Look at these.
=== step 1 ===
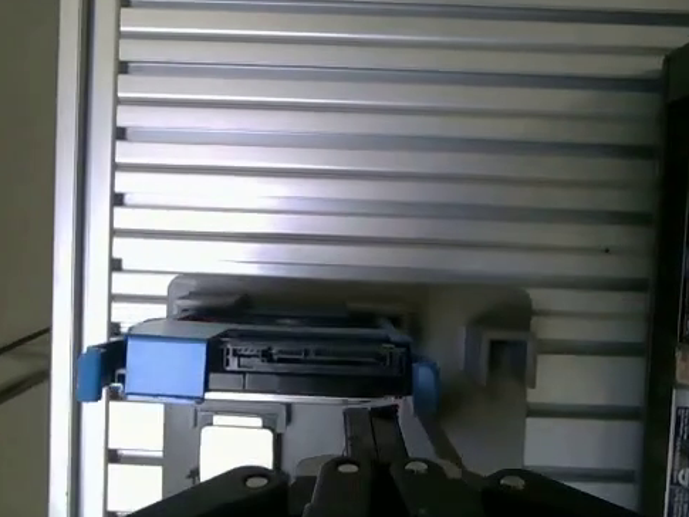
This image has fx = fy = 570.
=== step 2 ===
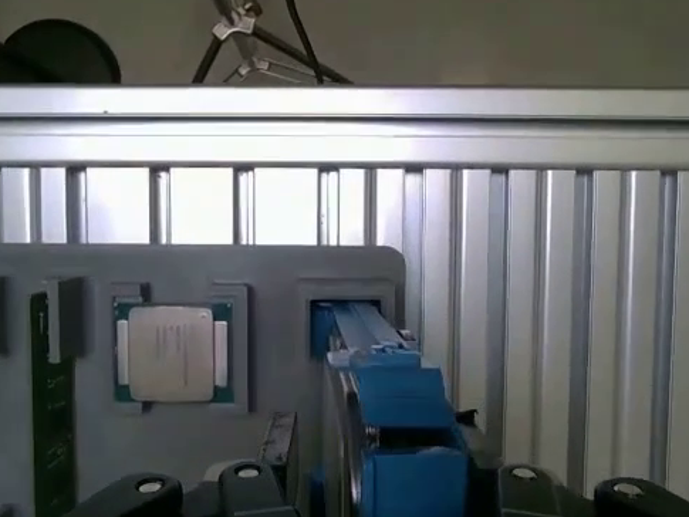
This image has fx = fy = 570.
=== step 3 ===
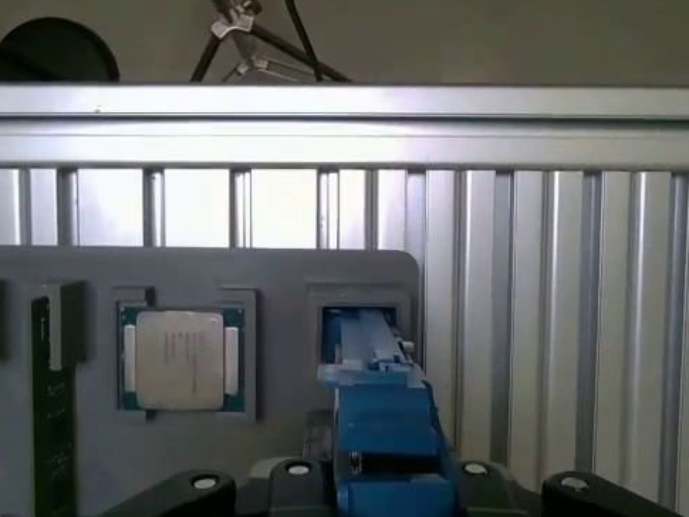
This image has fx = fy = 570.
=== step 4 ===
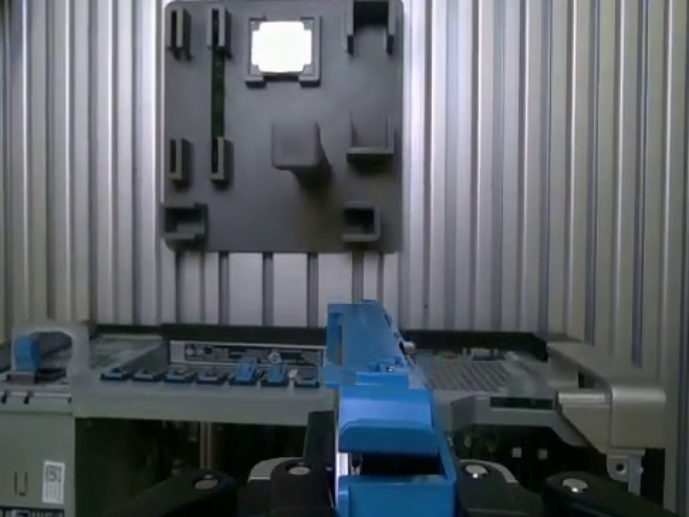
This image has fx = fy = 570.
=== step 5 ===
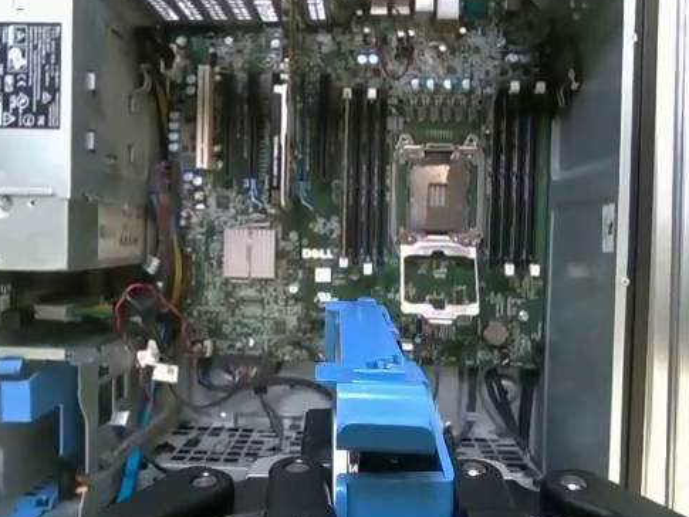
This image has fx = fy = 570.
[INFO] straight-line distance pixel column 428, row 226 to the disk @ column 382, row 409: 15 in
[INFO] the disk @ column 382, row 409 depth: 5 in
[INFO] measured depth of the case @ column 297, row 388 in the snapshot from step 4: 13 in
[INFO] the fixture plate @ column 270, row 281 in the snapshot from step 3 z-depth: 10 in
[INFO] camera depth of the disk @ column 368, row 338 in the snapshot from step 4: 7 in
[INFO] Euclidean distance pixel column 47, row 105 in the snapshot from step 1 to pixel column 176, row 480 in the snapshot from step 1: 40 in
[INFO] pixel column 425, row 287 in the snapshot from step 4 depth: 20 in
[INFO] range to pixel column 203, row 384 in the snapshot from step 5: 19 in
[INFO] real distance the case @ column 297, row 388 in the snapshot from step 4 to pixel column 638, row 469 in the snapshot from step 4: 8 in
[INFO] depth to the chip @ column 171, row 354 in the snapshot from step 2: 10 in
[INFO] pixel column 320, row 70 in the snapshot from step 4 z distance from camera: 19 in
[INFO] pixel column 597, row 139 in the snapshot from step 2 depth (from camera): 11 in
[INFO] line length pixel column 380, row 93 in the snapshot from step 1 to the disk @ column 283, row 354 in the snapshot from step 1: 8 in
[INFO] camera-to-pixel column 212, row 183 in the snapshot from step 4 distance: 19 in
